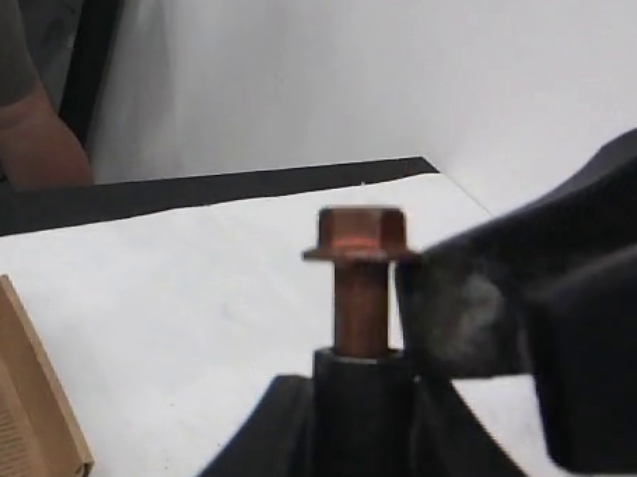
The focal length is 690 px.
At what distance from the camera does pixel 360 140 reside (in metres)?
1.045

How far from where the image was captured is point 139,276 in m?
0.560

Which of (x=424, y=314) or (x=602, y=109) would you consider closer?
(x=424, y=314)

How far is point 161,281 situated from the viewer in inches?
22.20

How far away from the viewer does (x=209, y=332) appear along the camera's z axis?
53.9 centimetres

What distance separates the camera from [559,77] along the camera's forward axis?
79.5 cm

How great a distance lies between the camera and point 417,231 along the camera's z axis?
2.595ft

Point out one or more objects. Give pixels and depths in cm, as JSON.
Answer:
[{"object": "bolt", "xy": [357, 237], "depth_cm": 11.2}, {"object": "cardboard box", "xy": [39, 386], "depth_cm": 41.4}, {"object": "sleeve", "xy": [360, 453], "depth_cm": 10.7}]

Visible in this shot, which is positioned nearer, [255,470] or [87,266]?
[255,470]

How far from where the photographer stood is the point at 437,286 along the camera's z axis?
0.393 ft

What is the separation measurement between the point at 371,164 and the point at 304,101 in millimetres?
282

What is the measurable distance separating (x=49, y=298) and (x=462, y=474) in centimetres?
47.4

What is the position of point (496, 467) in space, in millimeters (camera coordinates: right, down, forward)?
(22, 29, 85)

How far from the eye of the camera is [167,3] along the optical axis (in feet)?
4.419

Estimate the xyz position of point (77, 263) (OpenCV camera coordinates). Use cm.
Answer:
(-18.5, 1.9, 54.7)

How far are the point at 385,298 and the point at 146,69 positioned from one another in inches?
56.16

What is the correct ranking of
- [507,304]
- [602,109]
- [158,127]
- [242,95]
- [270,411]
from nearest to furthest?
[270,411] → [507,304] → [602,109] → [242,95] → [158,127]

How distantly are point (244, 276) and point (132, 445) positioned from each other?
200 millimetres
